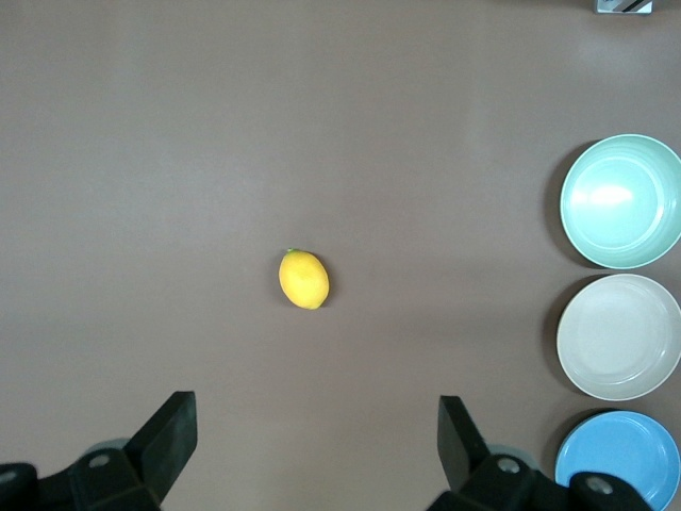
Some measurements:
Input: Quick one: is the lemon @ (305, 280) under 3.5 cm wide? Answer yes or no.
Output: No
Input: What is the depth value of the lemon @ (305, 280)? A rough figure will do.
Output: 58 cm
